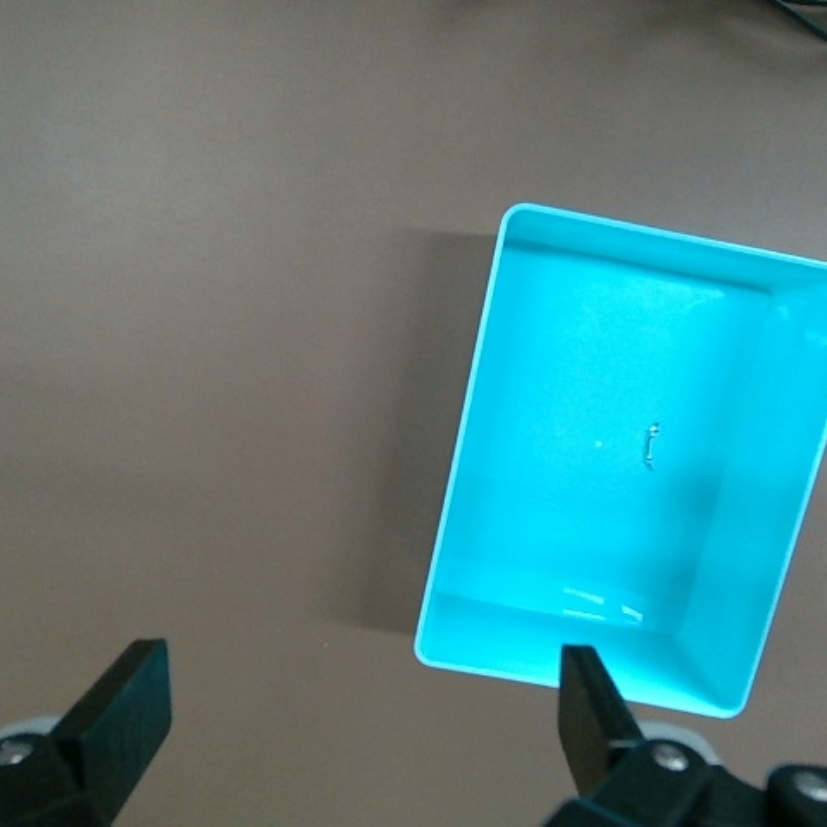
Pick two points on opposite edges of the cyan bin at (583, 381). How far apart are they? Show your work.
Physical size: about 25.5 cm
Edges: (459, 429), (806, 501)
Size in the image = sqrt((806 - 459)^2 + (501 - 429)^2) = 354 px
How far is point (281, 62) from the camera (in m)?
0.502
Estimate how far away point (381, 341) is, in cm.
53.5
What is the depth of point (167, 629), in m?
0.578
